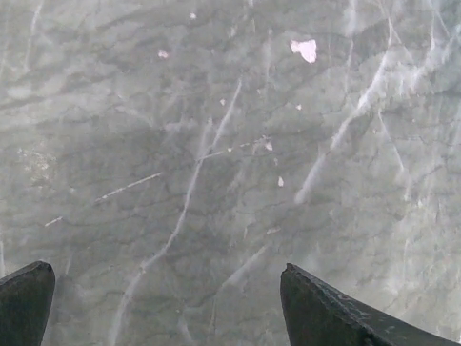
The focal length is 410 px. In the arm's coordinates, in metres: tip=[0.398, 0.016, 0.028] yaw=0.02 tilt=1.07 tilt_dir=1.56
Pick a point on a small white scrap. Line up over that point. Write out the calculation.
Small white scrap: pixel (302, 47)
Going straight down, the gripper lands at: (164, 271)
Error right in the picture ≈ 0.059 m
Error up in the picture ≈ 0.101 m
Picture right, in the arm's axes = (cos(yaw), sin(yaw)) = (cos(0.02), sin(0.02)) = (1.000, 0.020)
Picture up, in the arm's axes = (-sin(yaw), cos(yaw)) = (-0.020, 1.000)
Move = error right × picture right + error up × picture up = 0.059 × (1.000, 0.020) + 0.101 × (-0.020, 1.000) = (0.057, 0.102) m
New position = tip + move = (0.398, 0.016) + (0.057, 0.102) = (0.455, 0.118) m
Length of the move = √(0.057² + 0.102²) = 0.117 m
Lined up to begin with (within 0.02 m)? 0.117 ≥ 0.02, so no
